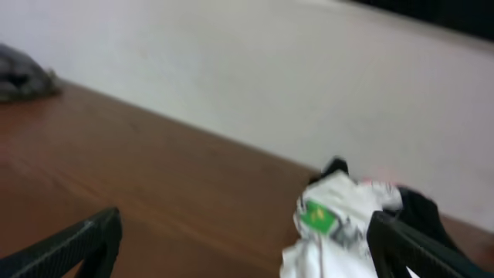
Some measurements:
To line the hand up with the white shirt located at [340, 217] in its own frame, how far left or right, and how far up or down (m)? It's 0.139 m right and 0.188 m down.
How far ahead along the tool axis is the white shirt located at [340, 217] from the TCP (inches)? It's 8.5 in.
